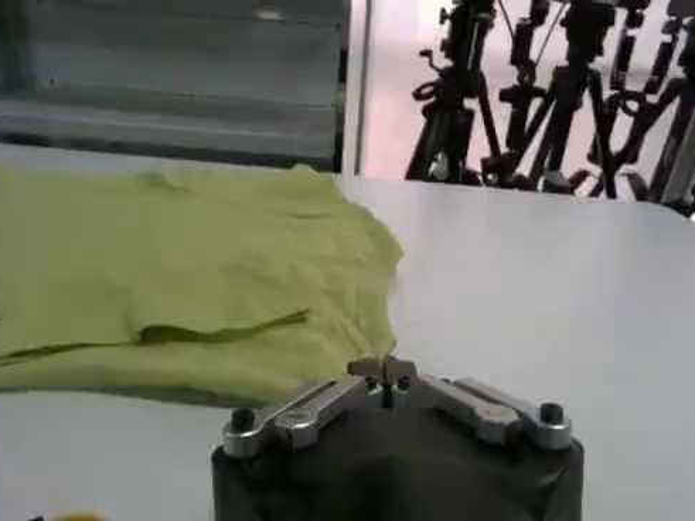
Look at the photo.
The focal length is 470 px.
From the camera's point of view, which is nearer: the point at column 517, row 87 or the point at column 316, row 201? point at column 316, row 201
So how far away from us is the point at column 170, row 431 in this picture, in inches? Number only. 7.9
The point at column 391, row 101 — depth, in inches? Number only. 50.2
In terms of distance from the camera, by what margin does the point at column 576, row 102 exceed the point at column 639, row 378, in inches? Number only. 31.4
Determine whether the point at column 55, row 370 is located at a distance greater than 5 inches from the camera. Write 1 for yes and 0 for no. 1
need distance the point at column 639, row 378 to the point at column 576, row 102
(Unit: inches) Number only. 38.3
